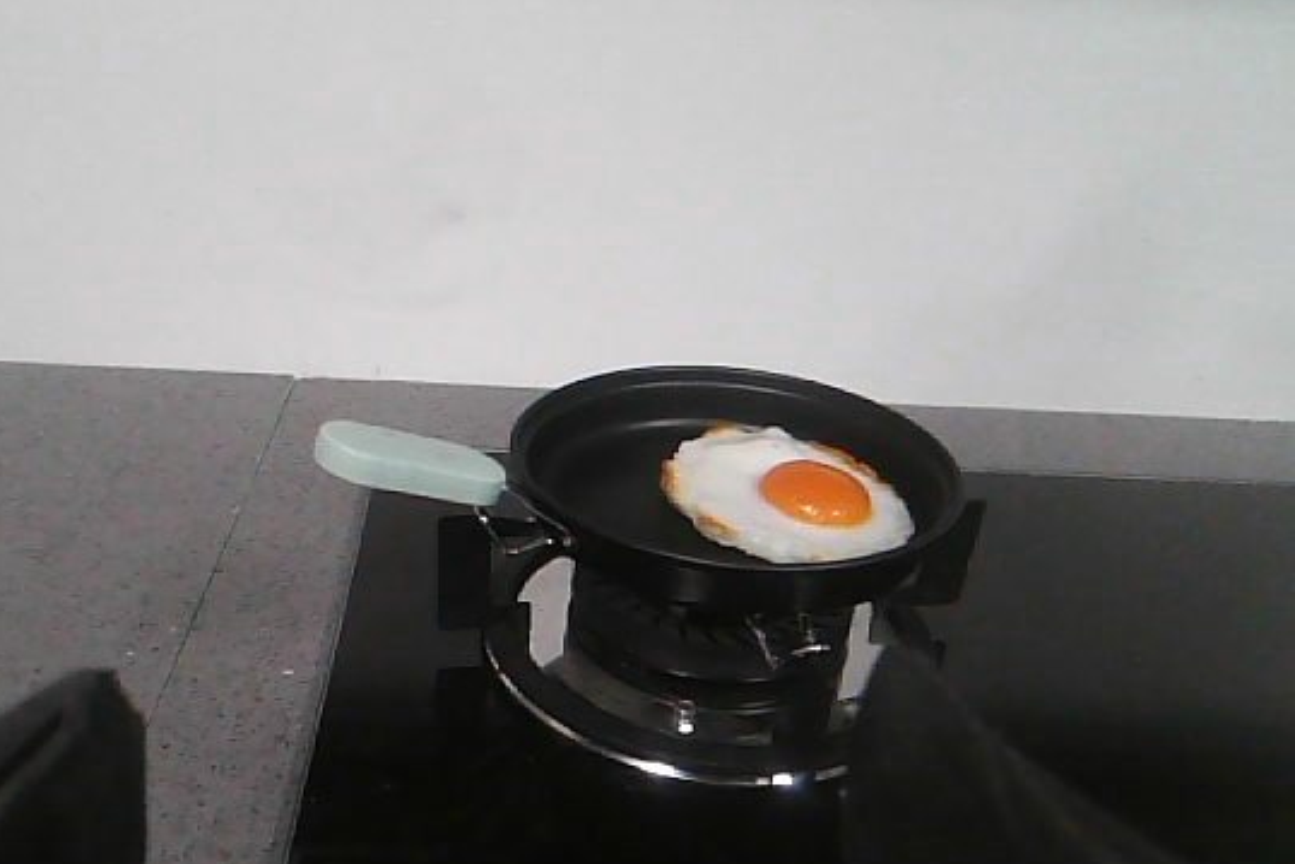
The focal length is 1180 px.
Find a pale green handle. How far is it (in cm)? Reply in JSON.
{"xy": [367, 456], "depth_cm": 36.2}
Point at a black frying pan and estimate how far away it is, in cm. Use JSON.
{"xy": [590, 444], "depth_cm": 48.9}
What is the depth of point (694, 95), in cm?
63.8
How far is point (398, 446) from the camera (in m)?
0.375
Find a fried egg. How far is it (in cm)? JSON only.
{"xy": [783, 499], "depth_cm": 43.1}
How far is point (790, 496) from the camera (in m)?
0.433
